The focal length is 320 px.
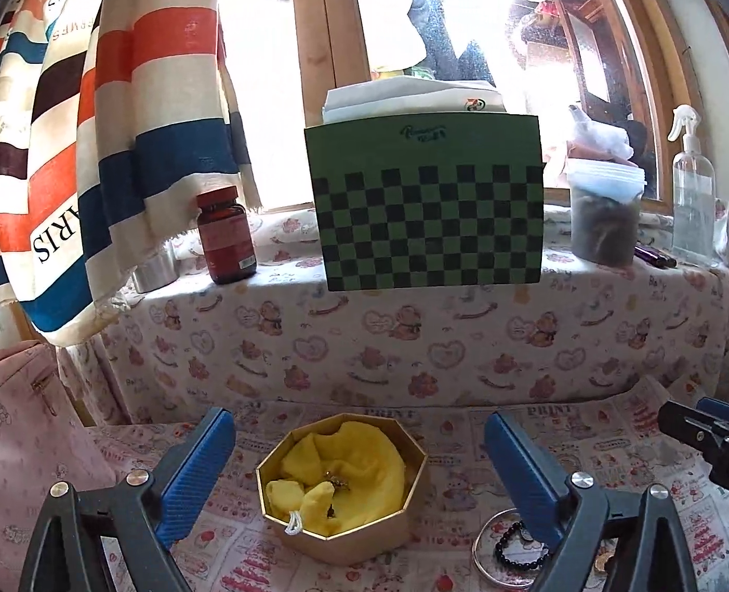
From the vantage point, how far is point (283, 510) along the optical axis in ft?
0.57

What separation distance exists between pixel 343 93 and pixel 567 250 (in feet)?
0.93

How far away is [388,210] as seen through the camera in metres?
0.23

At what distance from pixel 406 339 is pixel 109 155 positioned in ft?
1.10

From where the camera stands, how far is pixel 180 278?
390 millimetres

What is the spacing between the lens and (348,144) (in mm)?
211

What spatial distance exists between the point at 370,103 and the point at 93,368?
0.53 m

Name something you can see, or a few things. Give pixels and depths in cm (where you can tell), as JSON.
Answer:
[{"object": "silver bangle", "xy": [489, 562]}, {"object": "gold octagonal box", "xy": [354, 525], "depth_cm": 16.1}, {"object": "striped curtain", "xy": [115, 131], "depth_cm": 20.1}, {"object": "pink bag", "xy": [1, 453]}, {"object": "green checkered tissue box", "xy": [429, 219], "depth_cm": 22.5}, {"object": "red-brown jar", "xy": [227, 234], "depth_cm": 30.8}]

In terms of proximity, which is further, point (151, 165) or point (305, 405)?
point (305, 405)

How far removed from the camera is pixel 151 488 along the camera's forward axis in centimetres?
5.7

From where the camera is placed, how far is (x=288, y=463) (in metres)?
0.23

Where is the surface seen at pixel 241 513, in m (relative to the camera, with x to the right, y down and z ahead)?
(-0.101, 0.177, 0.202)

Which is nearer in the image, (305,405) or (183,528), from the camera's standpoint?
(183,528)

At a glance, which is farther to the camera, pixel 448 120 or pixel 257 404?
pixel 257 404

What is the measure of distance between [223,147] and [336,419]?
293 millimetres

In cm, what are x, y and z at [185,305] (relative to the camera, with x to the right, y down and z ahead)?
(-19.9, 0.8, 31.7)

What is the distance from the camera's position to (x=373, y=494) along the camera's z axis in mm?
193

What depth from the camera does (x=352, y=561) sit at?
0.15m
